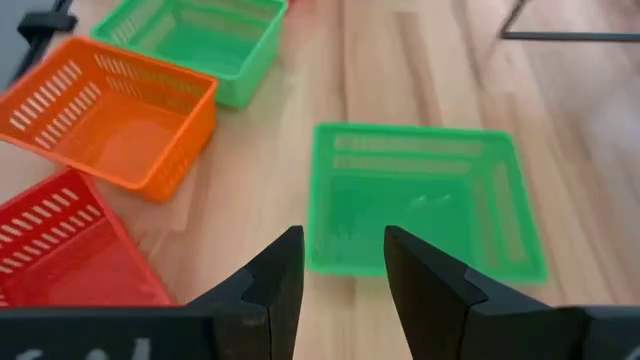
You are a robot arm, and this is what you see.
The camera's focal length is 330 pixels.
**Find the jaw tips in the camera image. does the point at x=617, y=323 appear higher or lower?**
lower

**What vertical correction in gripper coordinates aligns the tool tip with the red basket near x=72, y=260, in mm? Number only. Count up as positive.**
-88

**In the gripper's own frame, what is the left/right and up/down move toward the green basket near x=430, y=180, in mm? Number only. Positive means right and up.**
+86, -43

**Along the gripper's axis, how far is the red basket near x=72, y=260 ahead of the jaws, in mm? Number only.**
116

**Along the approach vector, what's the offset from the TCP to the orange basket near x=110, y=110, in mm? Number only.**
221

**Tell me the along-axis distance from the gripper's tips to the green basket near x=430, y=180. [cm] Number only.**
17.2

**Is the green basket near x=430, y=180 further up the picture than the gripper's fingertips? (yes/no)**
yes

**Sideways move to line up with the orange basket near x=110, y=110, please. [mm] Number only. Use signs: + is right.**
-214

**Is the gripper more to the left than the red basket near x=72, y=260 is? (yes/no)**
no

